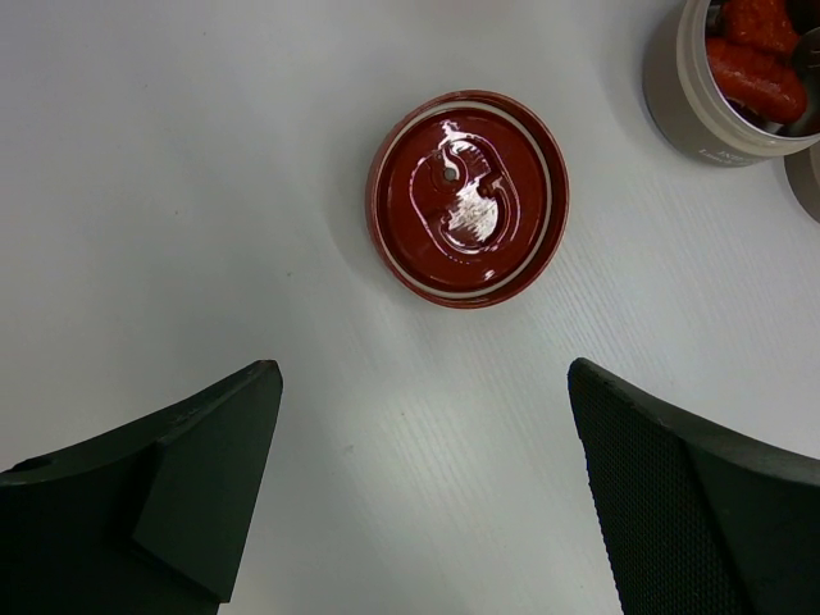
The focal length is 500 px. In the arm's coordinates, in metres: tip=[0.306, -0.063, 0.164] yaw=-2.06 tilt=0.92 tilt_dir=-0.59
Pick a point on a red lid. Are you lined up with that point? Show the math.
Red lid: at (468, 186)
Spot straight below the gripper: (388, 352)
Gap right in the image ≈ 0.042 m
Gap up in the image ≈ 0.093 m
Image right, in the arm's axes = (cos(yaw), sin(yaw)) = (cos(-2.06), sin(-2.06)) = (-0.470, -0.883)
Image up, in the arm's axes = (-sin(yaw), cos(yaw)) = (0.883, -0.470)
Move = gap right · image right + gap up · image up = 0.042 · (-0.470, -0.883) + 0.093 · (0.883, -0.470) = (0.062, -0.081) m
Goal = tip + move = (0.306, -0.063) + (0.062, -0.081) = (0.368, -0.144) m
Distance to move = √(0.062² + (-0.081)²) = 0.102 m
Lined up (within 0.02 m)? 0.102 ≥ 0.02, so no
